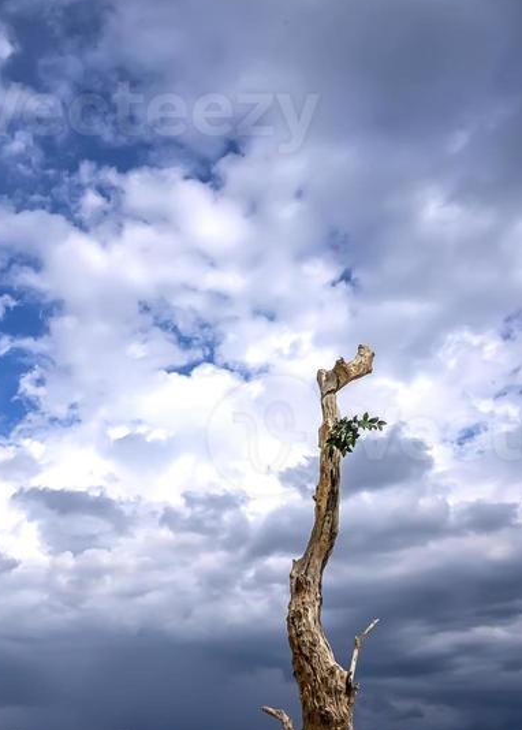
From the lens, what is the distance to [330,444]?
487 inches

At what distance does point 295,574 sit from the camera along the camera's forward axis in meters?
11.4

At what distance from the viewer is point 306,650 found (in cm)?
1075

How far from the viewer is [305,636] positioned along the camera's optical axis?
35.7ft

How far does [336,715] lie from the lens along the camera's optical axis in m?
10.5

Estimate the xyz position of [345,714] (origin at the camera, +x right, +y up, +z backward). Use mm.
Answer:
(1197, -5022, -10565)

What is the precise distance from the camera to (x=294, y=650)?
10880 millimetres

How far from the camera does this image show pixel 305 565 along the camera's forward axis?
11.5m

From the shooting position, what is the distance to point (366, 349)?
1390 cm

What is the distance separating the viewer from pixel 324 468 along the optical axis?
12236 millimetres
